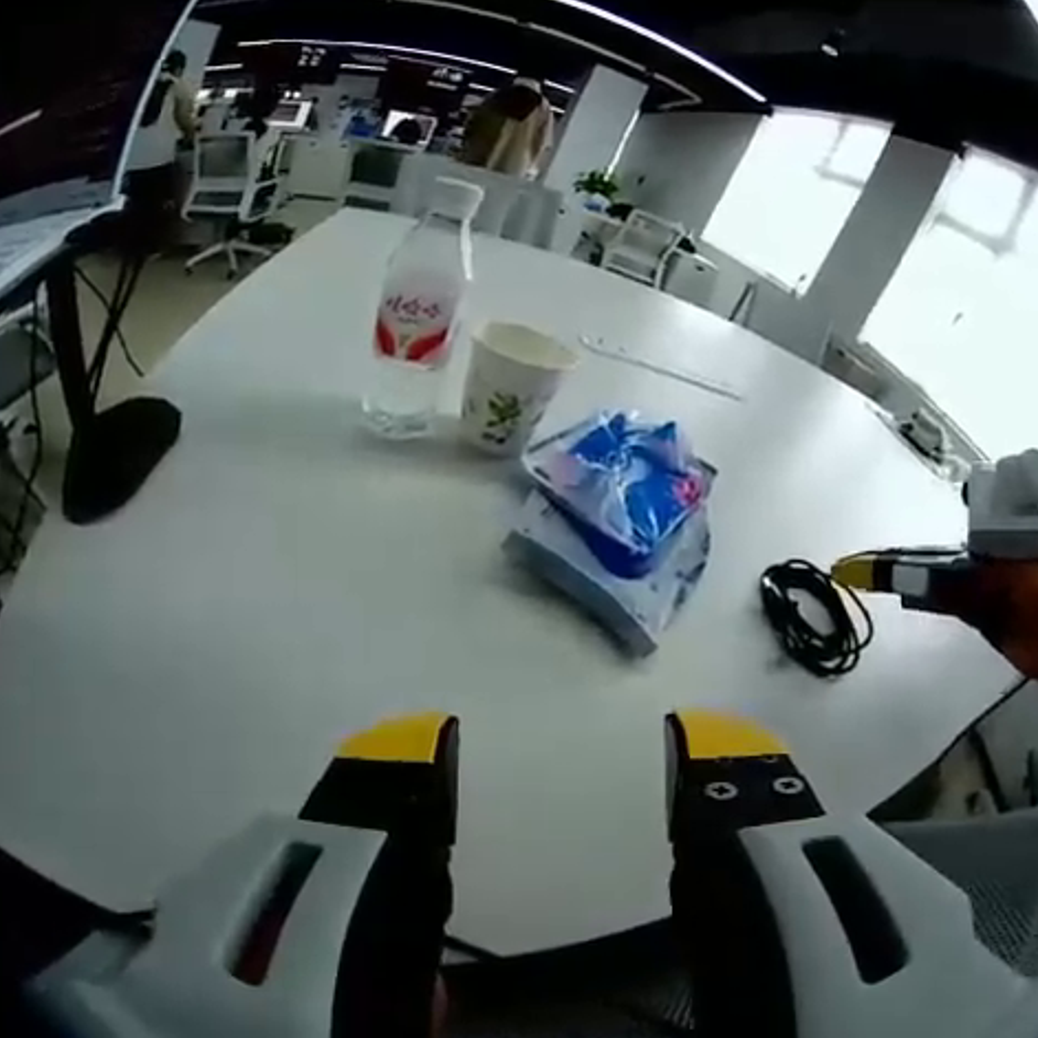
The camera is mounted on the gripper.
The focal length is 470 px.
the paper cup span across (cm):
6
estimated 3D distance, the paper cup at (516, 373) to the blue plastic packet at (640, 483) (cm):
13
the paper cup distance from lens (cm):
28
